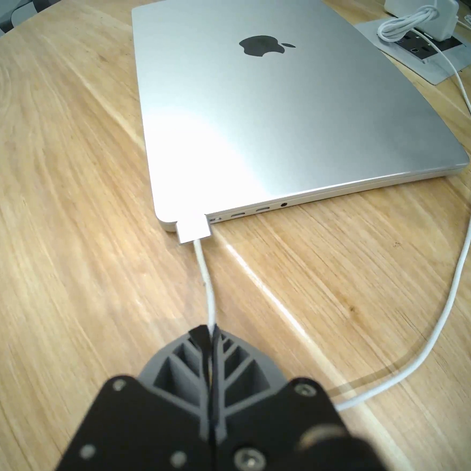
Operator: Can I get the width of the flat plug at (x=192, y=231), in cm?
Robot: 1.8cm
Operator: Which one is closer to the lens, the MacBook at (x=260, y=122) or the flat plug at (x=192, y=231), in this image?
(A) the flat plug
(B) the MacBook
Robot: A
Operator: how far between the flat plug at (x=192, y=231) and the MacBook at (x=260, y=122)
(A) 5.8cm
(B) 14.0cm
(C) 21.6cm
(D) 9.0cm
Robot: D
